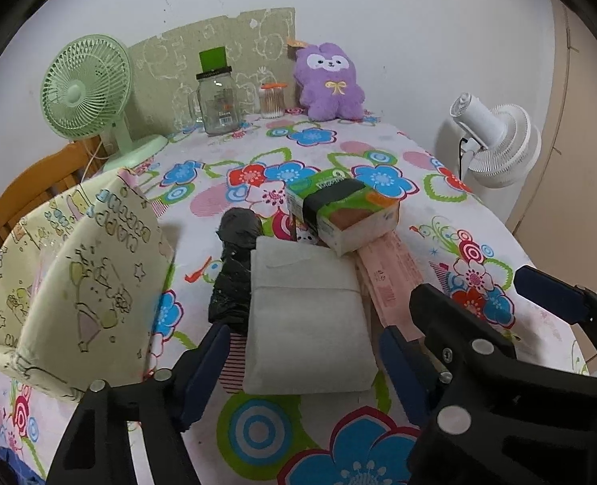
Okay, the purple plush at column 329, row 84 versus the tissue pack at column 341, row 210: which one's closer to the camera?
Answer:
tissue pack
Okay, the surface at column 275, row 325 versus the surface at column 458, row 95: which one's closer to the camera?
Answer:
surface at column 275, row 325
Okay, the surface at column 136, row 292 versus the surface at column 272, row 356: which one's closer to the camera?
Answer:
surface at column 272, row 356
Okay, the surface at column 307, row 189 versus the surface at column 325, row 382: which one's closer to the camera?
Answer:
surface at column 325, row 382
